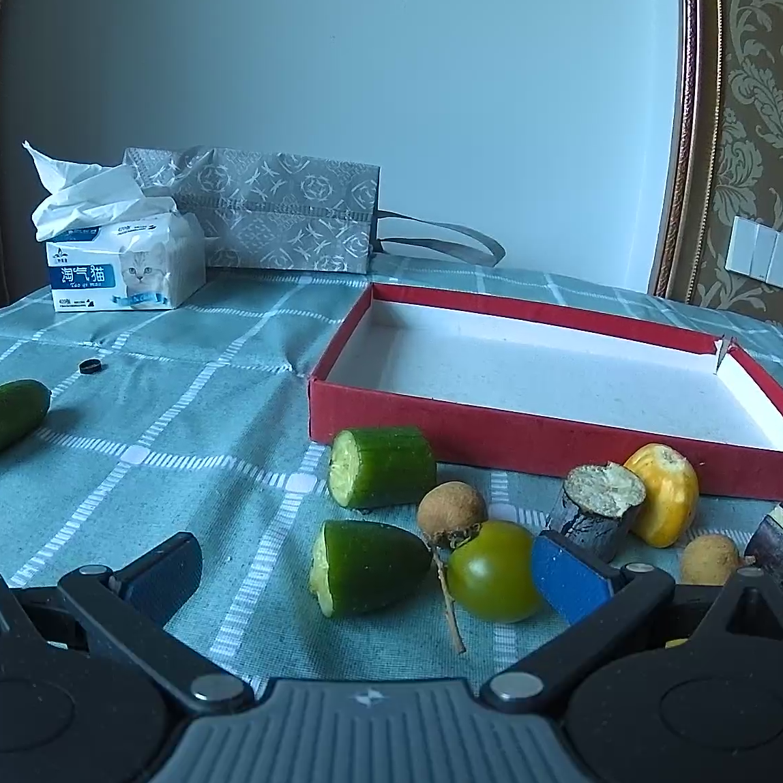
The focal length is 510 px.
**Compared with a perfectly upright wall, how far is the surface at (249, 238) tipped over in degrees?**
32

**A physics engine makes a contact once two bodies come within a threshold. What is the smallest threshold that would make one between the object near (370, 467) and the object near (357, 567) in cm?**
3.5

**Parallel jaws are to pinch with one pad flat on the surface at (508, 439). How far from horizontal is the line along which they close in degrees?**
5

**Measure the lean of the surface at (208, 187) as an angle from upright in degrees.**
15

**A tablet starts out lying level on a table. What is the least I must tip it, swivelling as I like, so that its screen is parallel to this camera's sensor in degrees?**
62

